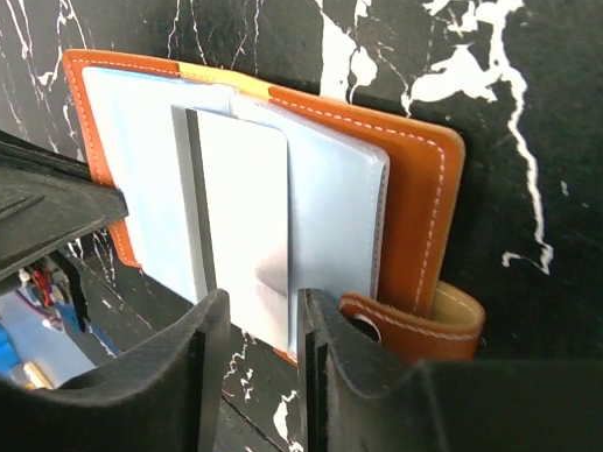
> Can you tell if the leather strap at (415, 322) is closer to the camera than the credit card at (246, 211)? Write 1 for yes and 0 for no.
1
> I'd like the distance from the camera to the spot at (309, 188). Report lengths in cm. Roughly is fine.
13 cm
> How far does the spot at (523, 4) lie from the point of view of this shot in cm? Roughly is fine.
9 cm
> how far away is the spot at (98, 51) from the camera in this shot
Report lengths in cm. Roughly is fine.
17 cm
